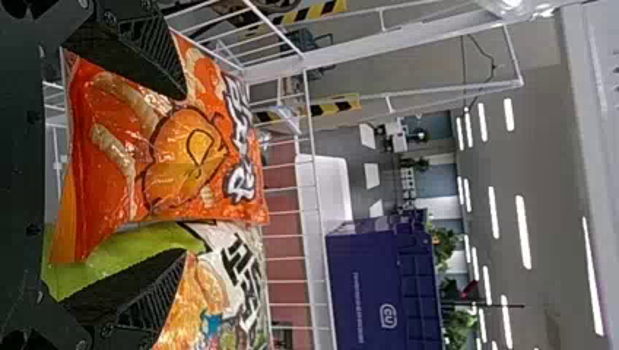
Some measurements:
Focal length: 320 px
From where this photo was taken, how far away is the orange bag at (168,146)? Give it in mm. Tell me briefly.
The depth of the orange bag at (168,146) is 200 mm.
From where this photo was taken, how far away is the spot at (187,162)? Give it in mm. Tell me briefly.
The depth of the spot at (187,162) is 220 mm.
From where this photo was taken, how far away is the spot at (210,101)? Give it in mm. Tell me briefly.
The depth of the spot at (210,101) is 241 mm.
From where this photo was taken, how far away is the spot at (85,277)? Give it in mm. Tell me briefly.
The depth of the spot at (85,277) is 162 mm.
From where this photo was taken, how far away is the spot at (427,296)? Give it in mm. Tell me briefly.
The depth of the spot at (427,296) is 914 mm.
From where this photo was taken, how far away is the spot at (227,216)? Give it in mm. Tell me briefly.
The depth of the spot at (227,216) is 285 mm.
